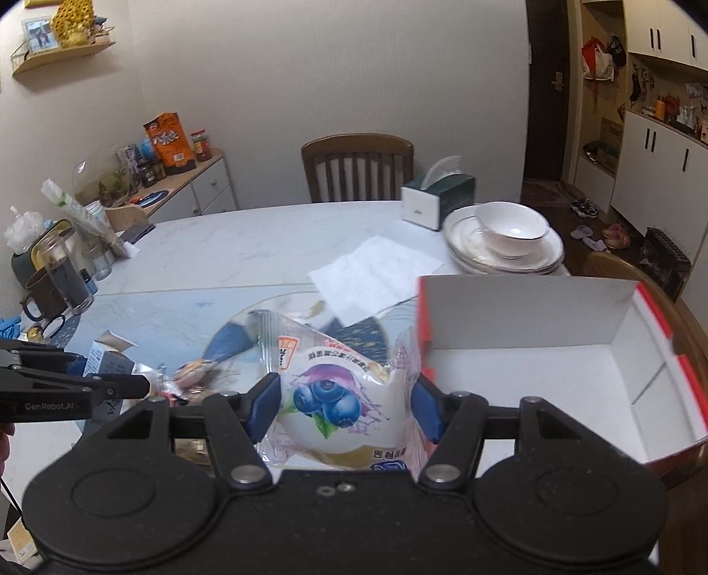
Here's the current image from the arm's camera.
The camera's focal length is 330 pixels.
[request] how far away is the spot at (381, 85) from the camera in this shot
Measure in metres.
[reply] Somewhere near 1.055 metres.
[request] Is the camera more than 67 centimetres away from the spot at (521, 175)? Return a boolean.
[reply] true
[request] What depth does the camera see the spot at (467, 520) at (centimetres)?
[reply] I'd say 4.4 centimetres.
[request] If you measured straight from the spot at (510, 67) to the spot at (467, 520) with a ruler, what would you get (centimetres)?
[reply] About 142.7 centimetres apart.
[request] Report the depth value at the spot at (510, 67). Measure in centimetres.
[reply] It's roughly 91.9 centimetres from the lens.
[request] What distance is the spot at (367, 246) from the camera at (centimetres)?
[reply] About 57.2 centimetres from the camera.
